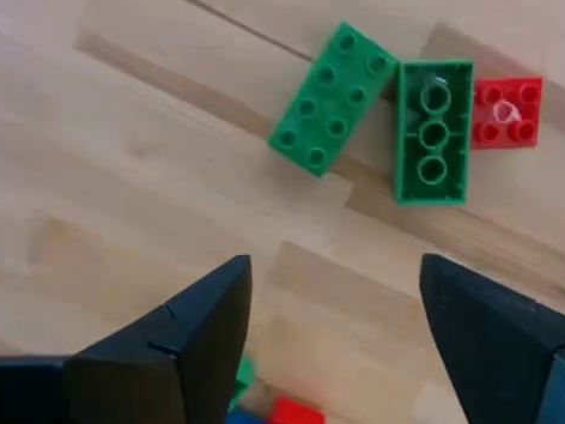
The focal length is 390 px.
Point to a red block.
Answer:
(508,110)

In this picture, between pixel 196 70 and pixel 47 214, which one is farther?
pixel 47 214

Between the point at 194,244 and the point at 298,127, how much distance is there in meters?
0.09

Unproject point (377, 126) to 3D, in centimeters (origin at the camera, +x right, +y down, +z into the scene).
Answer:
(4.8, -4.3, 19.2)

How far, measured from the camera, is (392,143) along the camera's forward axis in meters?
0.19

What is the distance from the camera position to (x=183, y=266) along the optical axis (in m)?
0.22

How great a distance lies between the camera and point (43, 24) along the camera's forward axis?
0.642 ft

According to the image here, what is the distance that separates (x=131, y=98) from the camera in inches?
7.90

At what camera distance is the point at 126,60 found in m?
0.20

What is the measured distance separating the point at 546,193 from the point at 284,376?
0.586 ft

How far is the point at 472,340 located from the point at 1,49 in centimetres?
24.1

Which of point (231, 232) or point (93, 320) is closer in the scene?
point (231, 232)

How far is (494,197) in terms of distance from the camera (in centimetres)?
19.5

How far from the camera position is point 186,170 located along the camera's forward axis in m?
0.21

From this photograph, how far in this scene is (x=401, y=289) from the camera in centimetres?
21.3

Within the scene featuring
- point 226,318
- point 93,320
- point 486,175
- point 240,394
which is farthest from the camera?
point 93,320

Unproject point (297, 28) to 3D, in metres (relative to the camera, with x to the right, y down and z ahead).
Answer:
(0.007, -0.087, 0.184)

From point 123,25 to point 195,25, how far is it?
0.04 metres
